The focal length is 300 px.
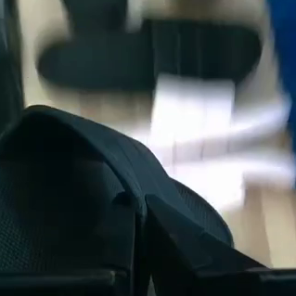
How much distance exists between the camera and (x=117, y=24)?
1.200 ft

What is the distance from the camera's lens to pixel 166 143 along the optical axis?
0.294 m

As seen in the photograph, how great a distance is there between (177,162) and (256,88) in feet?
0.538

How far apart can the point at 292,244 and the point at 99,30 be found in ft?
1.130

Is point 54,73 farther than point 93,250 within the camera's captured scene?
Yes

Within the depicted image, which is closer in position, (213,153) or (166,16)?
(213,153)

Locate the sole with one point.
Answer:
(134, 163)

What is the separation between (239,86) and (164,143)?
0.401 ft

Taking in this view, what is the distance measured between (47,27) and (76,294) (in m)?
0.392

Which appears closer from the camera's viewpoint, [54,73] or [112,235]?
[112,235]

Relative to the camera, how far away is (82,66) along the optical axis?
35.8 centimetres

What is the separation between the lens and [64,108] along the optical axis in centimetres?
35.7

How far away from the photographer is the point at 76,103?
0.358 metres

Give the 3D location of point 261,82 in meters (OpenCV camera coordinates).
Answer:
(0.137, -0.079, 0.386)

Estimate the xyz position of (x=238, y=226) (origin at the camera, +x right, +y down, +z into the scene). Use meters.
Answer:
(0.108, 0.095, 0.376)

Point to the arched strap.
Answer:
(71, 141)

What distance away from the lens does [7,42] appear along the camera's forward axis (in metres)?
0.364

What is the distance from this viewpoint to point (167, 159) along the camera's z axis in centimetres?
29.3

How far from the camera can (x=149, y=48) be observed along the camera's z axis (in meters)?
0.352
